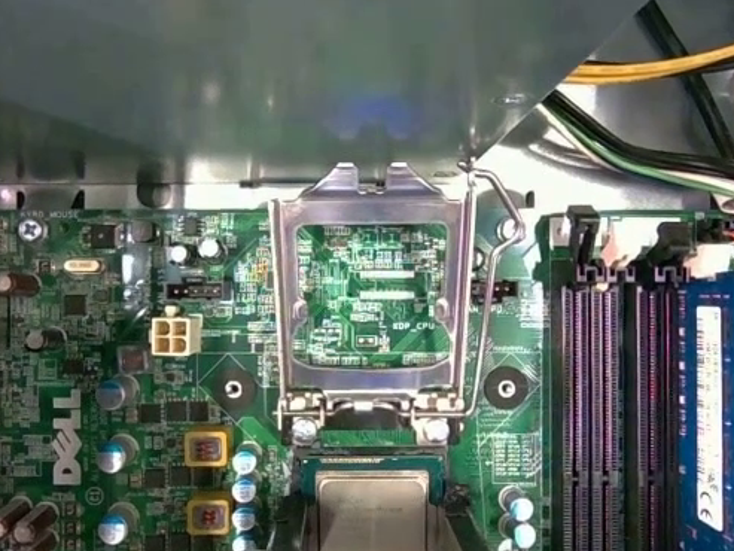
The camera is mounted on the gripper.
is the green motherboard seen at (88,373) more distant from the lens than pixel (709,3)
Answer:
No.
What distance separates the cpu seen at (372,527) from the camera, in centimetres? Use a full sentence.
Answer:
The camera is separated from the cpu seen at (372,527) by 15.4 cm.
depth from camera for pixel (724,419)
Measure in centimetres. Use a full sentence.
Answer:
Pixel (724,419) has a depth from the camera of 14.1 cm.
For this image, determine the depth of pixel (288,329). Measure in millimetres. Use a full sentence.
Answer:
Pixel (288,329) sits 152 mm from the camera.
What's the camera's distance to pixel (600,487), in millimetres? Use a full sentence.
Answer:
Looking through the camera, pixel (600,487) is about 160 mm away.
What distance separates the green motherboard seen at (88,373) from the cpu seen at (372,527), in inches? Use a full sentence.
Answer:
The segment joining the green motherboard seen at (88,373) and the cpu seen at (372,527) has a length of 3.5 in.
